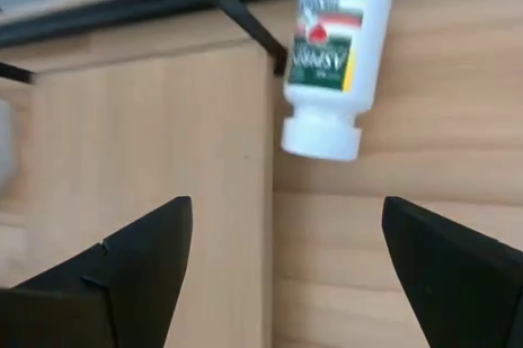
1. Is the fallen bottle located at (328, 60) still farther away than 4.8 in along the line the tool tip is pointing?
No
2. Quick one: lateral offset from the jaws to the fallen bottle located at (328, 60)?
2.5 cm right
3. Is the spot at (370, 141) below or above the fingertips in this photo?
Above
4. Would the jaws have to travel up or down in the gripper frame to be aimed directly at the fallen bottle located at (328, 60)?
Up
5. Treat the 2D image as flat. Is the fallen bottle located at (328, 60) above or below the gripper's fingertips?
Above
